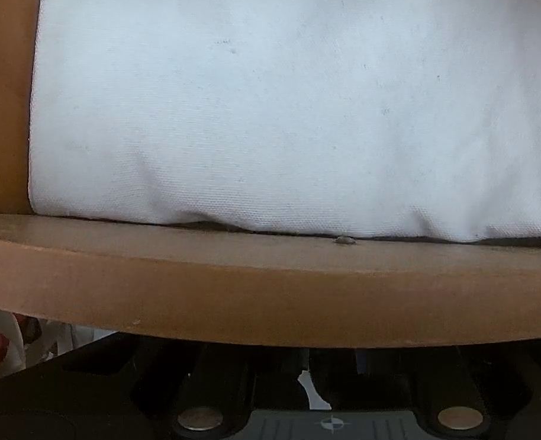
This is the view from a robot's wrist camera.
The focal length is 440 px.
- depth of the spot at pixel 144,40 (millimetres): 184
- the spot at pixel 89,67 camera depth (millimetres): 182
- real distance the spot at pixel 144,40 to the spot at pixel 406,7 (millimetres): 126
